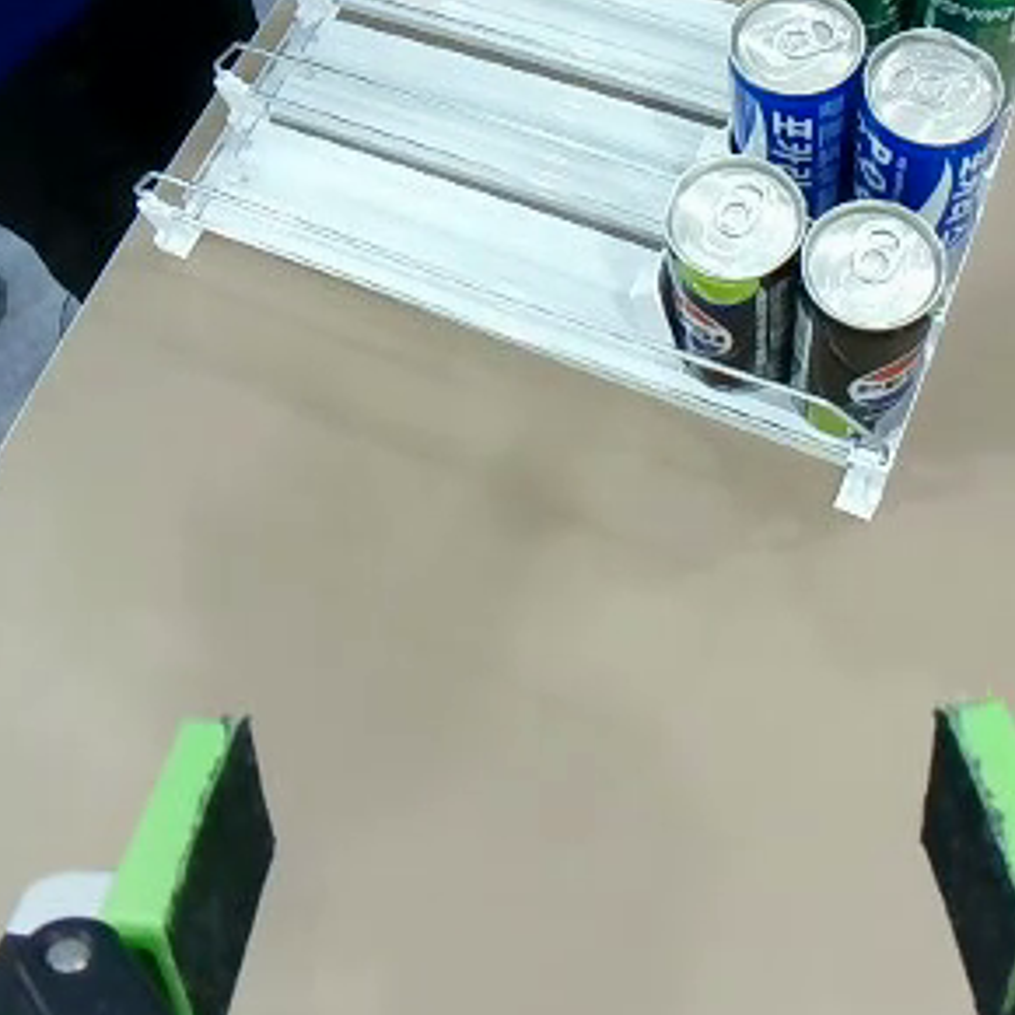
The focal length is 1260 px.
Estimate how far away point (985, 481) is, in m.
0.53
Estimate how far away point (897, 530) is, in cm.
52.1
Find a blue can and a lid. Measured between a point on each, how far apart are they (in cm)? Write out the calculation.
Blue can: pixel (799, 43), depth ~ 45.7 cm
Lid: pixel (869, 253), depth ~ 43.7 cm
Offset across the image ~ 8.3 cm
Depth offset = 45.7 - 43.7 = 2.0 cm
Total distance = sqrt(offset across the image**2 + depth offset**2) = sqrt(8.3**2 + 2.0**2) = 8.5 cm
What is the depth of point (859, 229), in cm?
44.0
